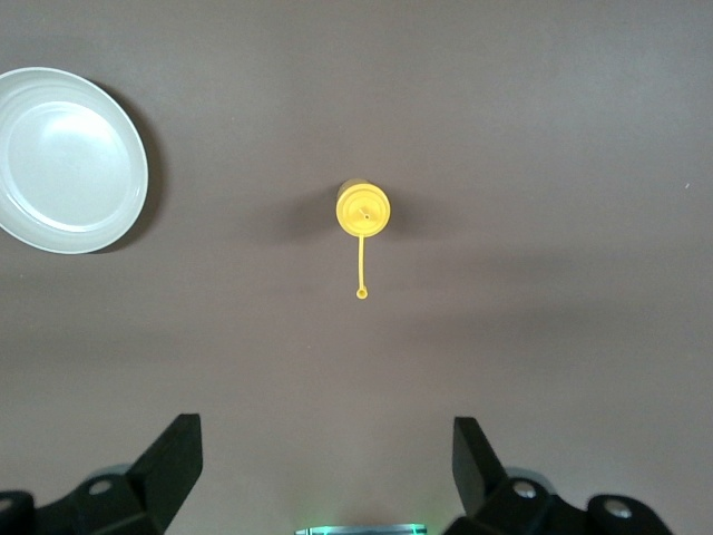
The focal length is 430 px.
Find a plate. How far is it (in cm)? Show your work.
Location: (72, 156)
Opposite edges: (74, 75), (74, 253)
Span in pixels = 253 - 75 = 178 px
Physical span ≈ 19.6 cm
Depth = focal length × physical span / span in pixels = 430 × 19.6 / 178 = 47.3 cm
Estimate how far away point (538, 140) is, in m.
0.51
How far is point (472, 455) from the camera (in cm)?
12.1
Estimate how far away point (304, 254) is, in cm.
53.4
